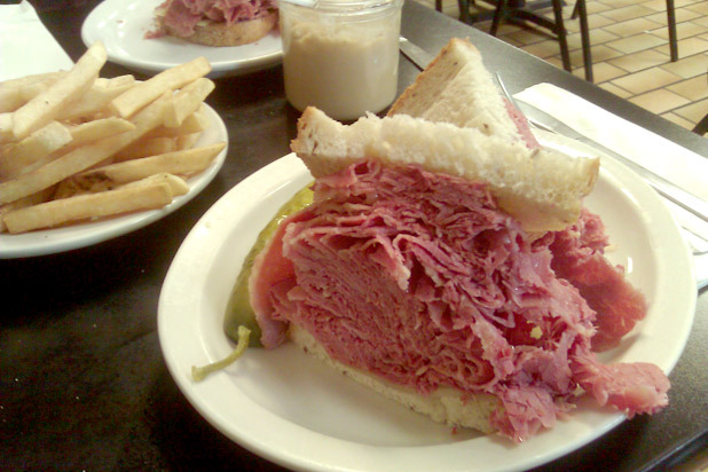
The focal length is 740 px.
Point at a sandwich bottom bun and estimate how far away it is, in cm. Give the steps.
Location: (407, 396)
Opposite edges: (288, 335), (492, 426)
Span in the image = sqrt((492 - 288)^2 + (426 - 335)^2) = 223 px
True span ≈ 8.4 cm
Depth = focal length * true span / span in the image = 740 * 8.4 / 223 = 27.9 cm
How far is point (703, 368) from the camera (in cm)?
30.3
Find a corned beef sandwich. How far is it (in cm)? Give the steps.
Location: (451, 274)
Opposite edges: (311, 205), (668, 384)
Span in the image = sqrt((668 - 311)^2 + (384 - 205)^2) = 399 px
True span ≈ 14.3 cm
Depth = focal length * true span / span in the image = 740 * 14.3 / 399 = 26.5 cm
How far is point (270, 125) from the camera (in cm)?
49.7
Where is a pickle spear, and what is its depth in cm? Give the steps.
Location: (242, 282)
Opposite edges: (229, 338), (308, 185)
Span in the image = sqrt((308 - 229)^2 + (338 - 185)^2) = 172 px
True span ≈ 7.2 cm
Depth = focal length * true span / span in the image = 740 * 7.2 / 172 = 31.0 cm
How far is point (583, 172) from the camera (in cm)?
24.7
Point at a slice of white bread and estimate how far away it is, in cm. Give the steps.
Location: (456, 155)
Opposite edges: (298, 127), (589, 191)
Span in the image = sqrt((589 - 298)^2 + (191 - 127)^2) = 298 px
True span ≈ 10.3 cm
Depth = focal length * true span / span in the image = 740 * 10.3 / 298 = 25.6 cm
